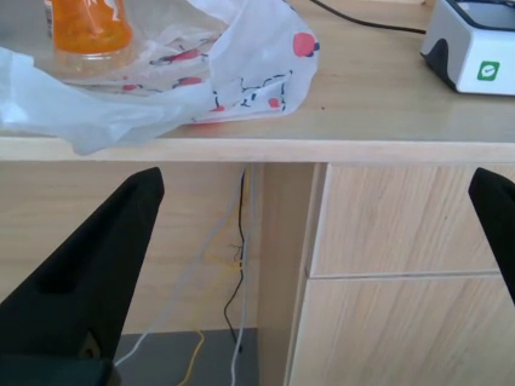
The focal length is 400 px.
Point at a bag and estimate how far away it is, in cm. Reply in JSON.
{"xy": [224, 67], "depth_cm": 27.3}
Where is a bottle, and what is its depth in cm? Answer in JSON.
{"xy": [90, 29], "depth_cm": 32.8}
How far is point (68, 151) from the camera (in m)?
0.27
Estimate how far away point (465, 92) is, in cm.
36.2
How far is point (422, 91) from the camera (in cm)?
35.1
